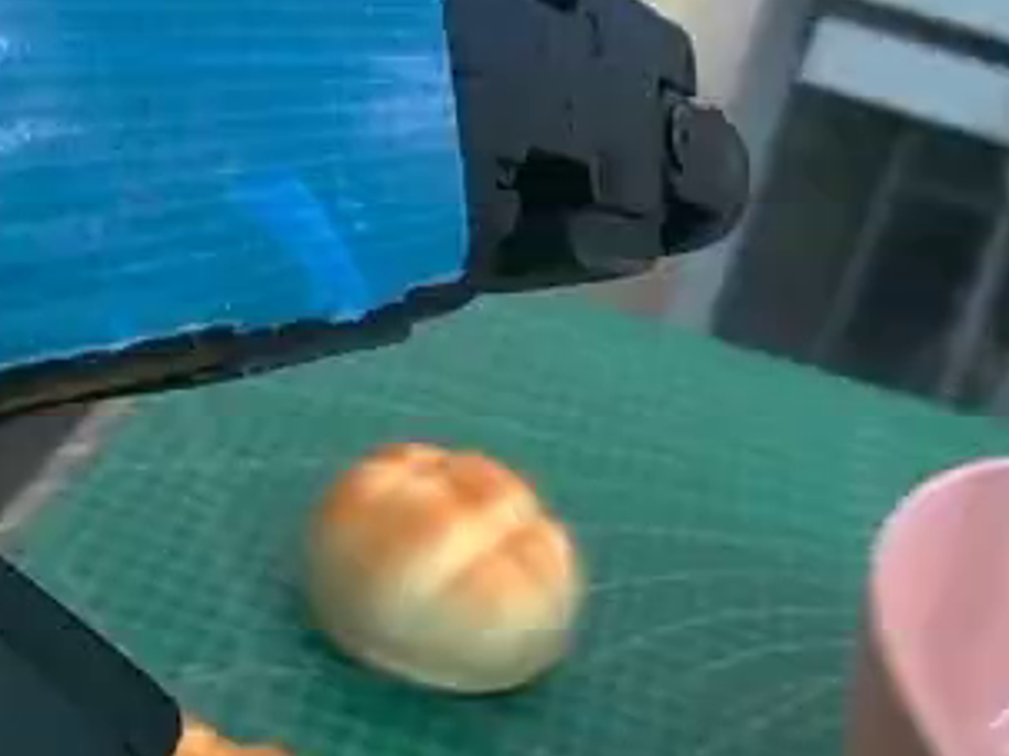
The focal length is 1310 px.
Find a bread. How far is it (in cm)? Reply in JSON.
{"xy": [441, 571], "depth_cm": 33.6}
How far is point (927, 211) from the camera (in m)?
1.42
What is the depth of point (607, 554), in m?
0.42
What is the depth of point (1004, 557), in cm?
34.8
